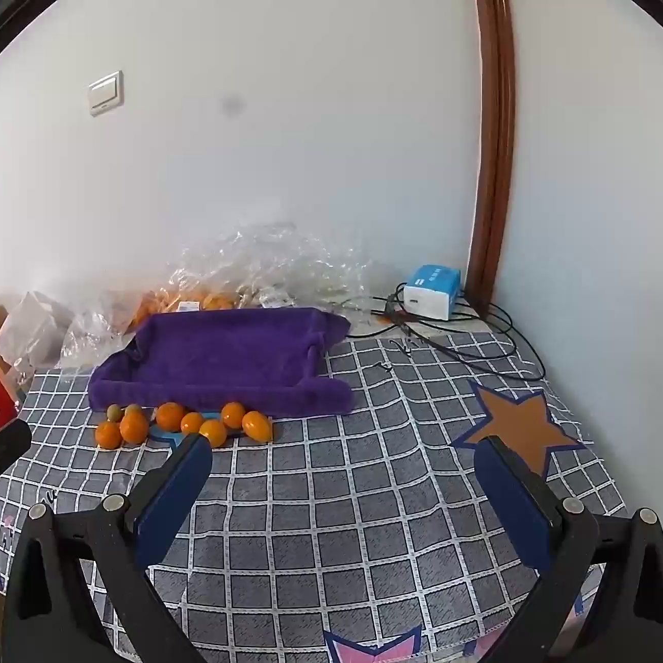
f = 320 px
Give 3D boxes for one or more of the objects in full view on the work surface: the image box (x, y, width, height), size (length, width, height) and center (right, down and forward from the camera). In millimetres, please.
- orange fruit: [155, 402, 30, 30], [36, 30, 26], [-208, 111, 358] mm
- orange fruit: [241, 411, 31, 32], [37, 24, 21], [-87, 114, 351] mm
- orange fruit: [220, 402, 26, 28], [27, 26, 21], [-122, 106, 365] mm

